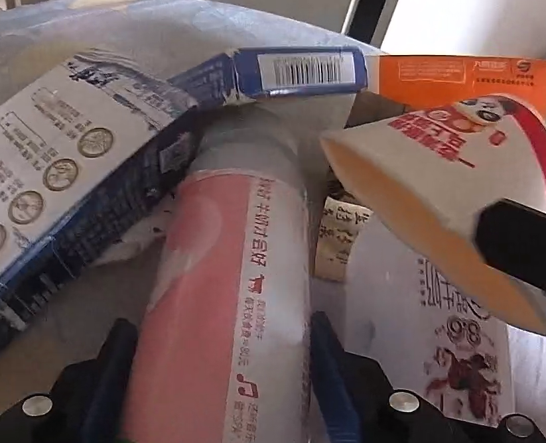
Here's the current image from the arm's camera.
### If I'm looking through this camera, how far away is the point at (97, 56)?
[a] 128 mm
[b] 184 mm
[a] 128 mm

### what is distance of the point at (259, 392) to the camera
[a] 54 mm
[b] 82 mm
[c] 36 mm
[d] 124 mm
[b] 82 mm

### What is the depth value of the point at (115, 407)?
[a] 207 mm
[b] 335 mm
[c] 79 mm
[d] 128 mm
[c] 79 mm

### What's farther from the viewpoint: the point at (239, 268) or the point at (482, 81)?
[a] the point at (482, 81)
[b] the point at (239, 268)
[a] the point at (482, 81)

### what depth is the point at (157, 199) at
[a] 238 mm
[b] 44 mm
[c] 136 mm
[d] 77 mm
[c] 136 mm

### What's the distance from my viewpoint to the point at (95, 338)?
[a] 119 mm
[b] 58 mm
[a] 119 mm

